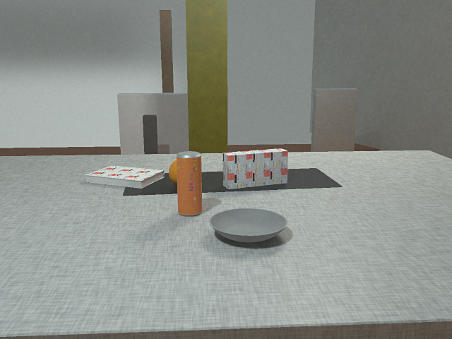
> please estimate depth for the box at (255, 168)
1.147 m
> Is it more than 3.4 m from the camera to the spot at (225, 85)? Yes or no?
no
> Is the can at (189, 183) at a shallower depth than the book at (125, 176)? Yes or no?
yes
